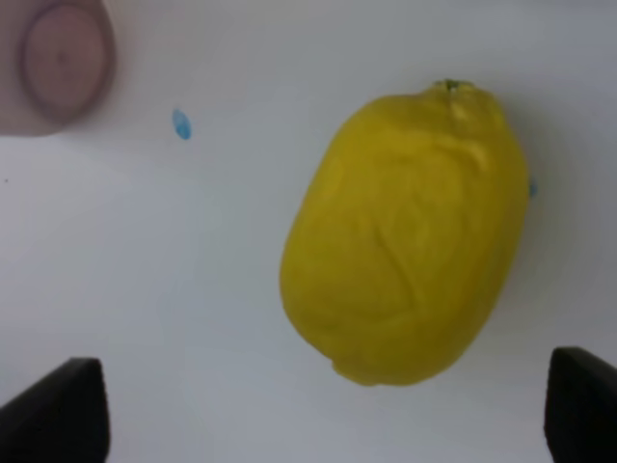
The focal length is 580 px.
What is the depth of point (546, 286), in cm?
18.9
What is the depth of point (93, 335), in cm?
23.9
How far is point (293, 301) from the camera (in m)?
0.159
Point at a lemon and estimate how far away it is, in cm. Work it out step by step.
Location: (405, 232)
Edge pixels: (347, 377), (469, 83)
Span in the image = √((469 − 347)² + (377 − 83)²) = 318 px
Real span ≈ 8.7 cm
Depth = focal length × real span / span in the image = 580 × 8.7 / 318 = 15.9 cm
